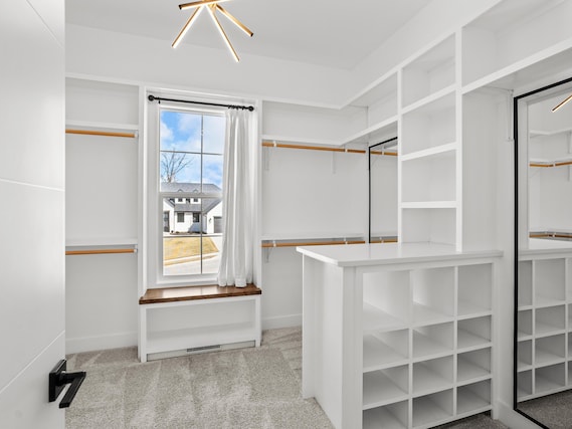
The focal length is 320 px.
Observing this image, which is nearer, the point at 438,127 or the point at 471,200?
the point at 471,200

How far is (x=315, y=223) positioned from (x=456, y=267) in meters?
1.79

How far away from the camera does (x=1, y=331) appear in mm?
539

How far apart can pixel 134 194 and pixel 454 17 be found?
2.98 m

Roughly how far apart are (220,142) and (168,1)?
123 centimetres

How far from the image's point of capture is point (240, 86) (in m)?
3.26

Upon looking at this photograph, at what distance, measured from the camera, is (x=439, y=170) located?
2347 millimetres

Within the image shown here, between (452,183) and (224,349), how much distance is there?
7.73ft

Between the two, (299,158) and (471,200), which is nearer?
(471,200)

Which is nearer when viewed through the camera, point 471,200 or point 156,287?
point 471,200

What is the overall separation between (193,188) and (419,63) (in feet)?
7.49

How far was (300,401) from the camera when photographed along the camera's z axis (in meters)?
2.05

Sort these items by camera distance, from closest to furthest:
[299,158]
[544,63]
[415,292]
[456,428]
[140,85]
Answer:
[544,63] < [456,428] < [415,292] < [140,85] < [299,158]

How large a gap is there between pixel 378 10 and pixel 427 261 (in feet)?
6.99

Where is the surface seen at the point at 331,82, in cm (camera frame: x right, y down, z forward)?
(51, -148, 356)

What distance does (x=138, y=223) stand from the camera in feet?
9.46

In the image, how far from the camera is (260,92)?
3.31 metres

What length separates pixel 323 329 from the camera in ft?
6.34

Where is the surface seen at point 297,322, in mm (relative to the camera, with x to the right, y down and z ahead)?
(125, 1160, 3426)

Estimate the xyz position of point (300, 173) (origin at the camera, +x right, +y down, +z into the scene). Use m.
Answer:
(0.16, -0.44, 3.39)

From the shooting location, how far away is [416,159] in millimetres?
2287

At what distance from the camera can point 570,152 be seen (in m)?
1.44

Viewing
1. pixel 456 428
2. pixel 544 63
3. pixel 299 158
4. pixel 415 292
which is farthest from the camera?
pixel 299 158
